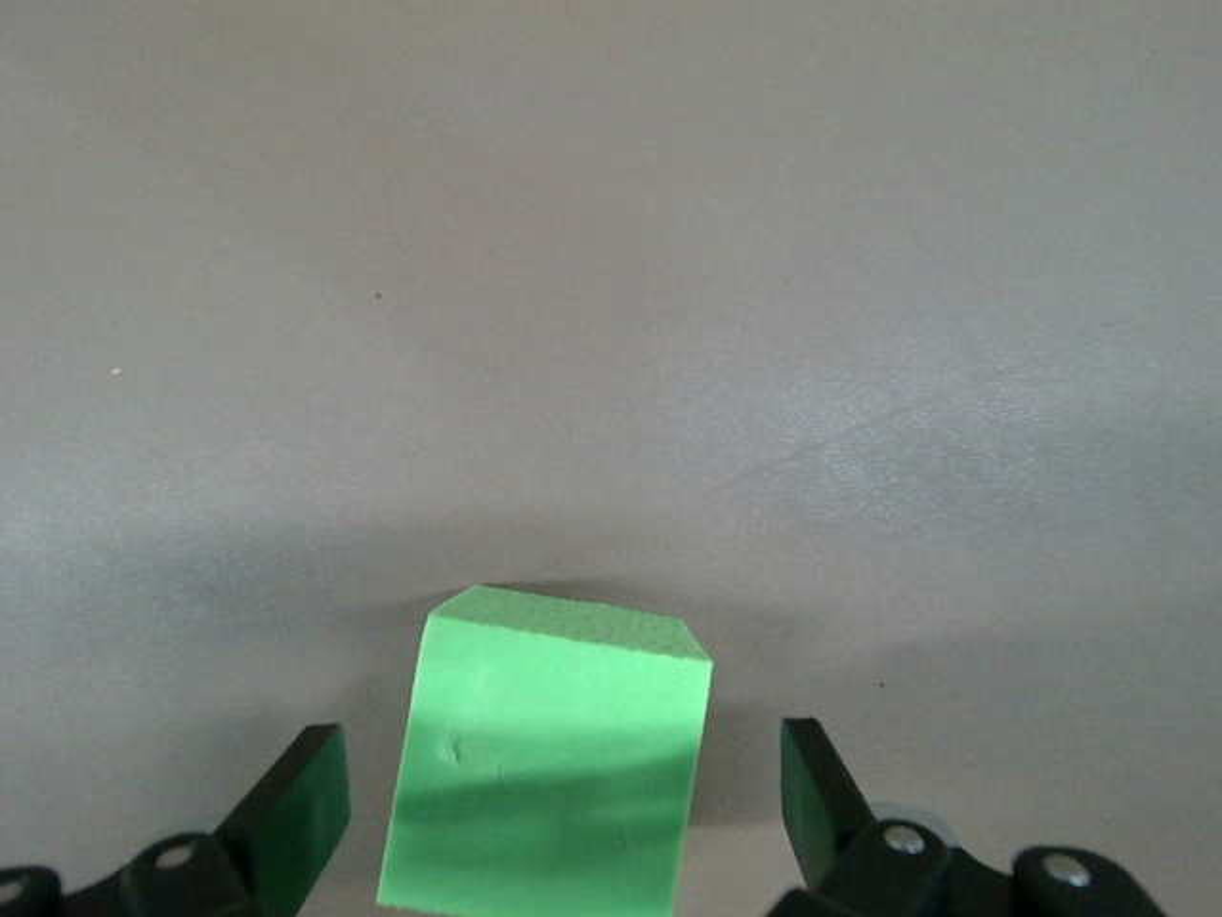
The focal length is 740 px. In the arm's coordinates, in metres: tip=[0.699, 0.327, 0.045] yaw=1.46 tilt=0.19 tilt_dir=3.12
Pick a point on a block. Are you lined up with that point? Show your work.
Block: at (550, 755)
Where the gripper would land: (567, 730)
Gap right in the picture ~ -0.001 m
Gap up in the picture ~ 0.001 m
Picture right, in the arm's axes = (cos(yaw), sin(yaw)) = (cos(1.46), sin(1.46)) = (0.111, 0.994)
Picture up, in the arm's axes = (-sin(yaw), cos(yaw)) = (-0.994, 0.111)
Move = gap right * picture right + gap up * picture up = -0.001 * (0.111, 0.994) + 0.001 * (-0.994, 0.111) = (-0.001, -0.001) m
Target = tip + move = (0.699, 0.327) + (-0.001, -0.001) = (0.698, 0.326) m
Distance to move = sqrt((-0.001)**2 + (-0.001)**2) = 0.001 m
Lined up (within 0.02 m)? 0.001 < 0.02, so yes
